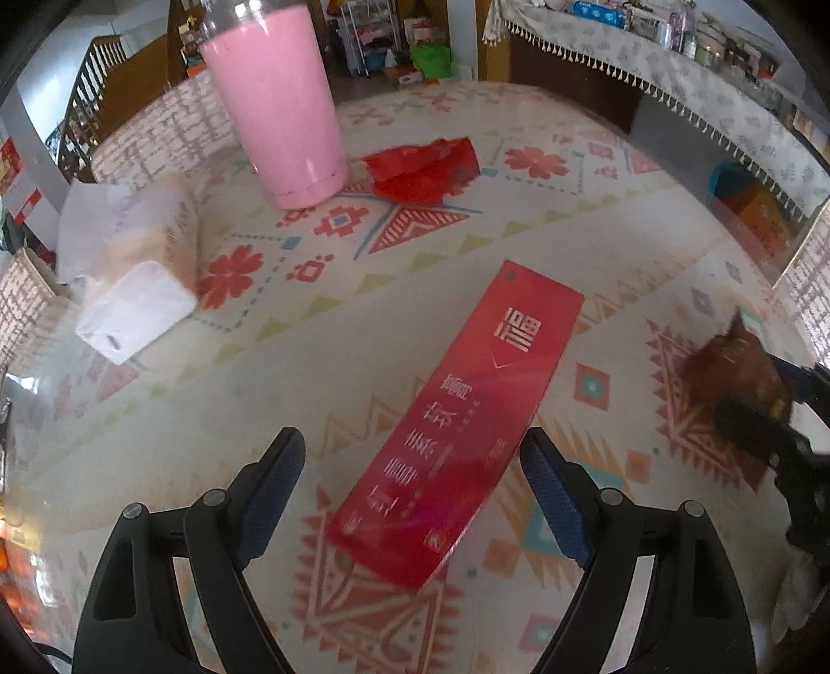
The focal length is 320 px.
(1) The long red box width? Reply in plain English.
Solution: The long red box is roughly 1.6 inches across.
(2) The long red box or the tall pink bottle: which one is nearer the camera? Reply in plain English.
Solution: Measured from the camera, the closer of the long red box and the tall pink bottle is the long red box.
